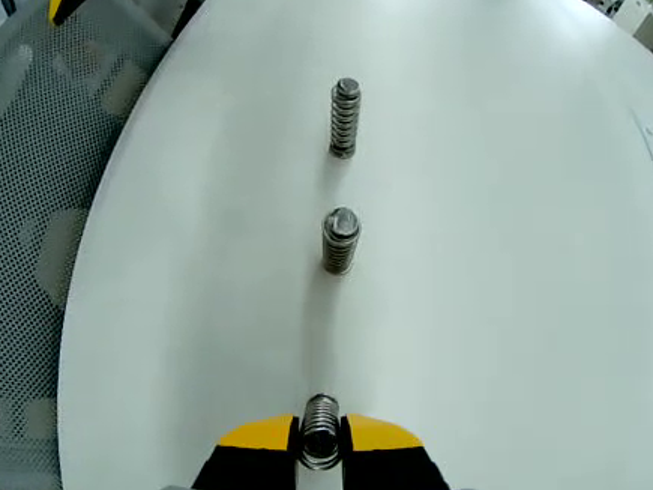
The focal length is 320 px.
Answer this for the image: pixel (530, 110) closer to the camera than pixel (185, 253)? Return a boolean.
False
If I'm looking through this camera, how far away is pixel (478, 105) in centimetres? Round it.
22 cm.
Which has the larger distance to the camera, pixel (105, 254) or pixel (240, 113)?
Pixel (240, 113).
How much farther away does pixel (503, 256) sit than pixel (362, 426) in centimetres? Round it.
8 cm.
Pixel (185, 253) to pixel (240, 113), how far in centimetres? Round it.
11 cm.
